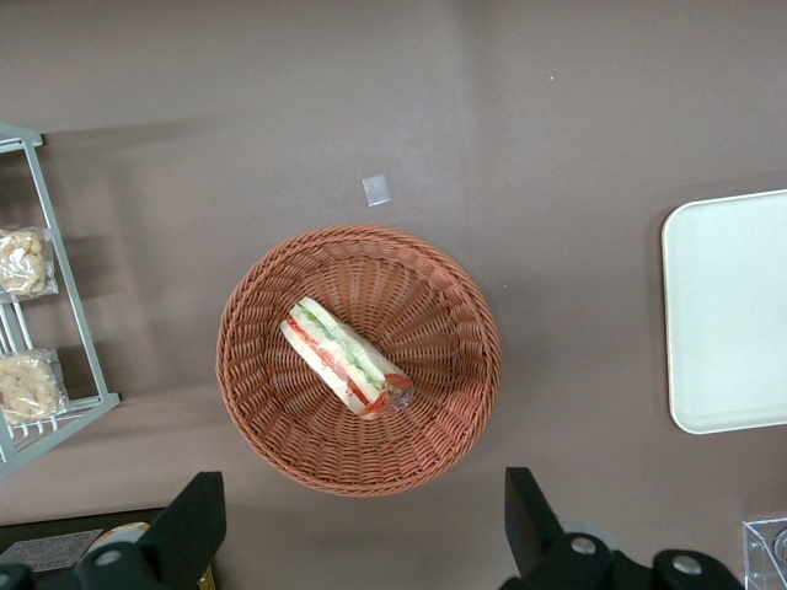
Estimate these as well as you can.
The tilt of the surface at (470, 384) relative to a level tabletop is 58°.
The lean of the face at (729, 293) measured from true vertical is 90°.
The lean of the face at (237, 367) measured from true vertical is 31°.
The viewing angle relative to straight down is 9°.
